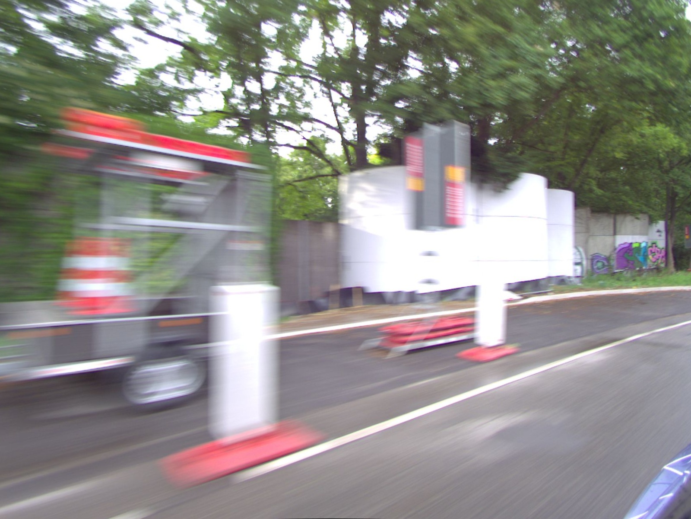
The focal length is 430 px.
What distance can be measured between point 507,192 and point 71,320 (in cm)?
1418

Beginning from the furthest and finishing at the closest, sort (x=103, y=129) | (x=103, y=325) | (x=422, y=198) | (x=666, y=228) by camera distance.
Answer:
(x=666, y=228), (x=422, y=198), (x=103, y=325), (x=103, y=129)

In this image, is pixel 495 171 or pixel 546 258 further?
pixel 546 258

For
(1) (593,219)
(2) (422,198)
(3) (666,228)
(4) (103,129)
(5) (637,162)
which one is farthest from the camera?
(3) (666,228)

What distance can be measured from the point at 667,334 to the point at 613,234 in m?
23.9

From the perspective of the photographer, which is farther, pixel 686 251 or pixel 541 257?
pixel 686 251

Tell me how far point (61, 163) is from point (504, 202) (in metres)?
13.5

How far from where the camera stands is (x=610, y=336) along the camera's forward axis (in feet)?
25.9

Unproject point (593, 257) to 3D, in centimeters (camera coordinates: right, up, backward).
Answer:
(1454, 12, -2562)

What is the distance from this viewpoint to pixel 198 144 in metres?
4.35

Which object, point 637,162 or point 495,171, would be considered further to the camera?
point 637,162

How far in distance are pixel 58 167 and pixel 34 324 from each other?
2.54 meters

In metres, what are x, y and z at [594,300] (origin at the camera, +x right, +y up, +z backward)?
(7.85, -1.24, -13.81)

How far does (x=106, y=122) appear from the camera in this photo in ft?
12.2

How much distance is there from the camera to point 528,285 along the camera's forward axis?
15527 millimetres

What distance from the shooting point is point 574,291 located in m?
15.1

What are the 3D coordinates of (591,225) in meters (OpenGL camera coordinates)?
(14.44, 1.92, -25.63)

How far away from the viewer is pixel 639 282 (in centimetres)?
1932

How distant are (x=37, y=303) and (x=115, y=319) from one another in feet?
3.65

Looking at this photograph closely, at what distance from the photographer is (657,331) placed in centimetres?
855

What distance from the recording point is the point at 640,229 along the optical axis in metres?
28.8

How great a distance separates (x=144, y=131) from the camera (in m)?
3.99

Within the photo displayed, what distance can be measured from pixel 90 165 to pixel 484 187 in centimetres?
1288
